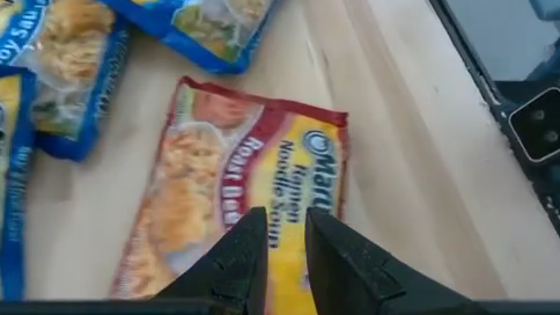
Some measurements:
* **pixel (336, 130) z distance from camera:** 24cm
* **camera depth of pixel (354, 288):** 7cm
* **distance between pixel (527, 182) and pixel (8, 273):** 34cm
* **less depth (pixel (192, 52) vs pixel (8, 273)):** pixel (8, 273)
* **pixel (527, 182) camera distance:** 29cm
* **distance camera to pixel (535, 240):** 27cm
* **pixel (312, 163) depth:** 22cm
